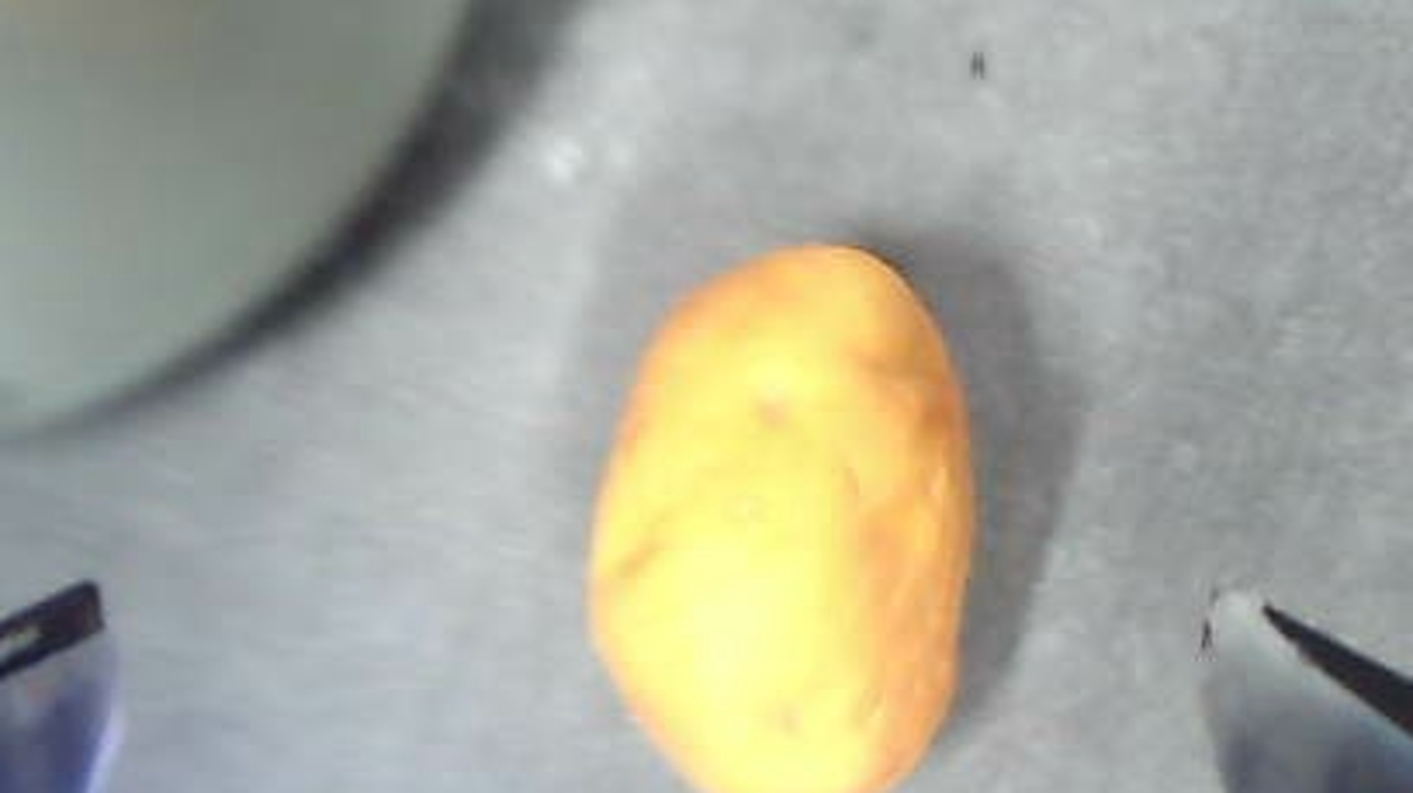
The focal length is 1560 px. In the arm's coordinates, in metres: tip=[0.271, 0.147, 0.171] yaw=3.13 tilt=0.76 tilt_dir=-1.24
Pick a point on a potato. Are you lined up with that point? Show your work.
Potato: pixel (784, 531)
Spot straight below the gripper: (879, 734)
Gap right in the image ~ -0.010 m
Gap up in the image ~ 0.029 m
Image right, in the arm's axes = (cos(yaw), sin(yaw)) = (cos(3.13), sin(3.13)) = (-1.000, 0.012)
Image up, in the arm's axes = (-sin(yaw), cos(yaw)) = (-0.012, -1.000)
Move = gap right * image right + gap up * image up = -0.010 * (-1.000, 0.012) + 0.029 * (-0.012, -1.000) = (0.010, -0.029) m
New position = tip + move = (0.271, 0.147) + (0.010, -0.029) = (0.281, 0.118) m
Distance to move = sqrt(0.010**2 + (-0.029)**2) = 0.031 m
Lined up (within 0.02 m)? 0.031 >= 0.02, so no
